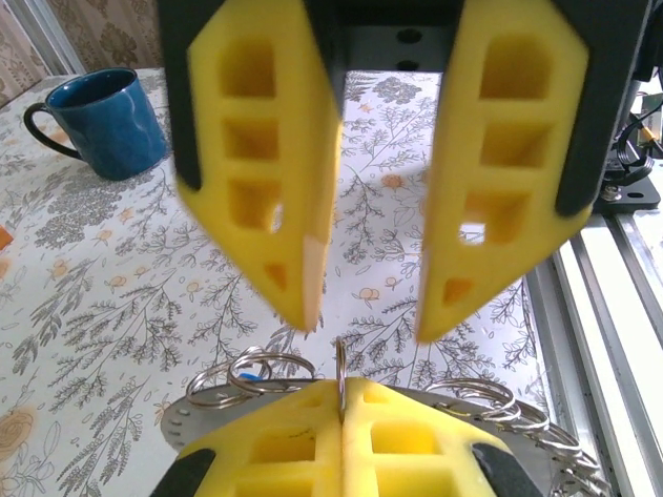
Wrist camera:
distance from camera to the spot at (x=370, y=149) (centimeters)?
41.2 cm.

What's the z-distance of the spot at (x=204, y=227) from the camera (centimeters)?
8.0 cm.

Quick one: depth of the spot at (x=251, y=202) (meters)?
0.084 m.

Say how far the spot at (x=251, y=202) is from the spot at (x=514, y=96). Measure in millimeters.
53 mm.

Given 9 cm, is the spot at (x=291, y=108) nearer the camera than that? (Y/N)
Y.

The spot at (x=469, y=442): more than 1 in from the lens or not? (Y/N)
Y.

